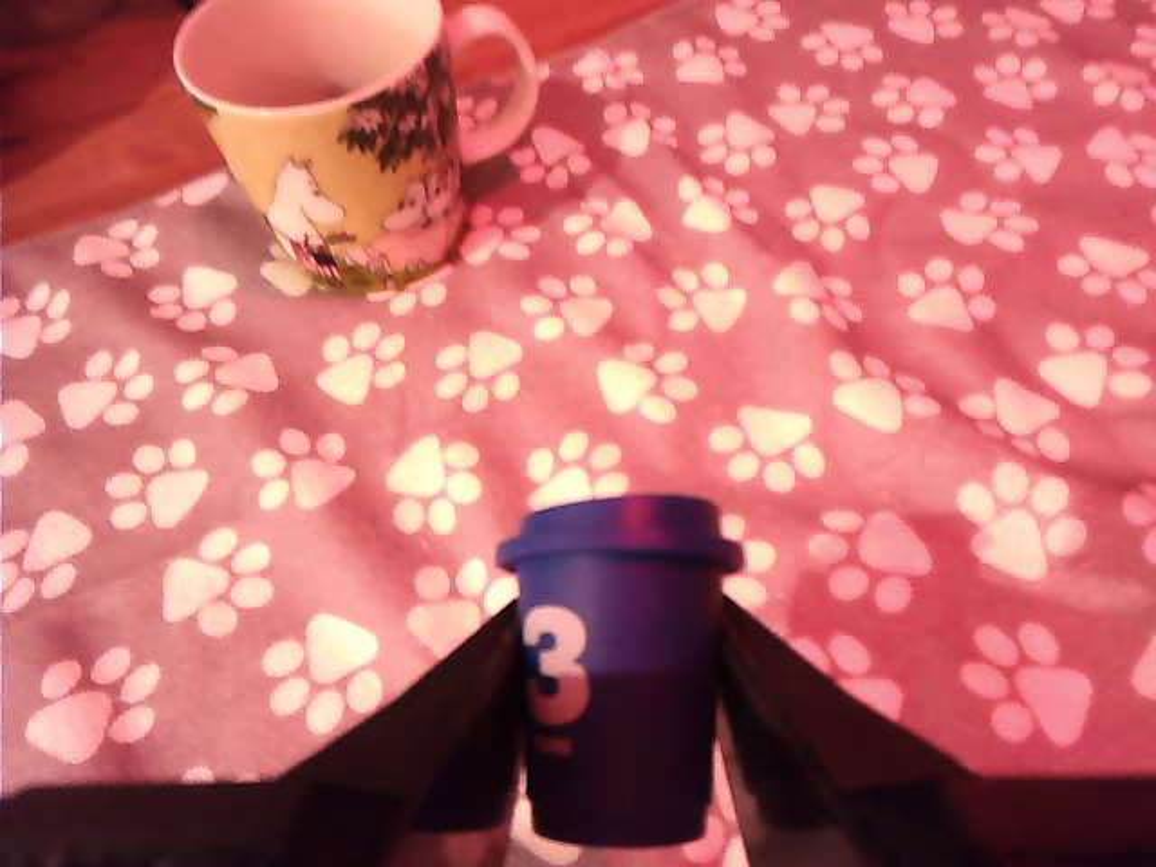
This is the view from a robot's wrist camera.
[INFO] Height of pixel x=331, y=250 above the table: 2.3 centimeters
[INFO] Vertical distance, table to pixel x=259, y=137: 6.9 centimeters
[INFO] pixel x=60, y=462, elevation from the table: 0.0 centimeters
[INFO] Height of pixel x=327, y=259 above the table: 1.7 centimeters
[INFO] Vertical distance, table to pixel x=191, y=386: 0.0 centimeters
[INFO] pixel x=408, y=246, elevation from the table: 1.7 centimeters
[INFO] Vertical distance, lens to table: 21.9 centimeters
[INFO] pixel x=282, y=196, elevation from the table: 4.6 centimeters
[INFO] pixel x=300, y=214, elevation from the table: 3.9 centimeters
